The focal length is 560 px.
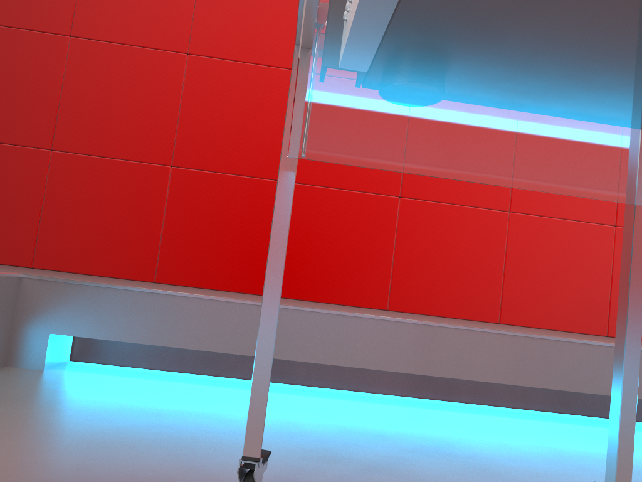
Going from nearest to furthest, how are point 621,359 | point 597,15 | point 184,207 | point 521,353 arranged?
point 597,15 < point 621,359 < point 521,353 < point 184,207

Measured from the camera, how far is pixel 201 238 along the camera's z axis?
2.36 meters

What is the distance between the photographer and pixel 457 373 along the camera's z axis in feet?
5.27

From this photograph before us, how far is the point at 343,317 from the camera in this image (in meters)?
1.59

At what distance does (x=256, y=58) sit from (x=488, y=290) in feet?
4.74

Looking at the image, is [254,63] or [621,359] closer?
[621,359]

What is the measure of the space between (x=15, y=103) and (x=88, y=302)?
4.17 ft

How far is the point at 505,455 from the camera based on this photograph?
1.20 metres

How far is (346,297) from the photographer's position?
2.40 meters

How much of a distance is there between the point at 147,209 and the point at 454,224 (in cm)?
133

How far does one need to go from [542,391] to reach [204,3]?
6.78 feet

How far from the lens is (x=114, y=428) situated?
3.48 feet

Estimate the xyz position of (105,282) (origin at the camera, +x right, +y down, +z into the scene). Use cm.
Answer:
(-67, 13, 174)

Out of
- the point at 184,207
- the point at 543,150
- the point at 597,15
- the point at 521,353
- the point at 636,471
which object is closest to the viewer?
the point at 597,15

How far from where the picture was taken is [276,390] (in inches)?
64.3

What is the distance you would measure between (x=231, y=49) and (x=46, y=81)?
2.61 ft

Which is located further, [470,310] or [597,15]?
[470,310]

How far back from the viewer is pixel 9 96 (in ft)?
7.68

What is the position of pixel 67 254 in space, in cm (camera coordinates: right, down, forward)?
(-105, 6, 231)

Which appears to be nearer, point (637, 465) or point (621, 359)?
point (621, 359)

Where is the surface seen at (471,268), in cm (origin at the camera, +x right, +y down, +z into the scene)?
(66, 12, 245)

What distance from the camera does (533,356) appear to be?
163cm

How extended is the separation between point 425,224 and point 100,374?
4.83ft
